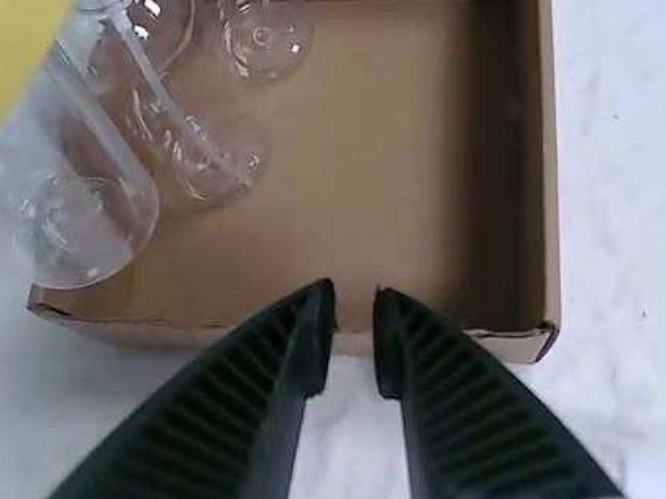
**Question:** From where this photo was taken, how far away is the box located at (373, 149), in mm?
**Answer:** That's 291mm.

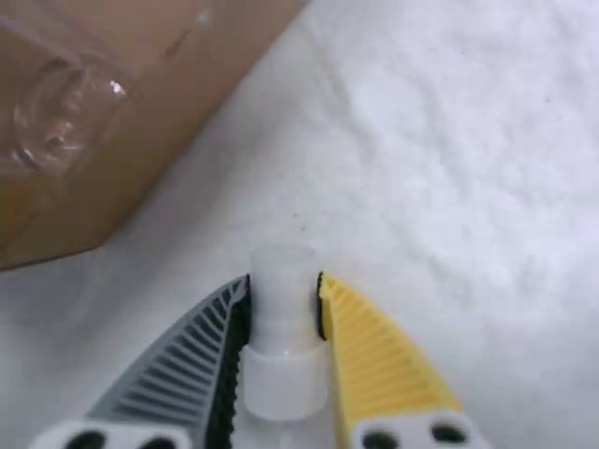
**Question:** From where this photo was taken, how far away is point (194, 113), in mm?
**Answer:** That's 135mm.

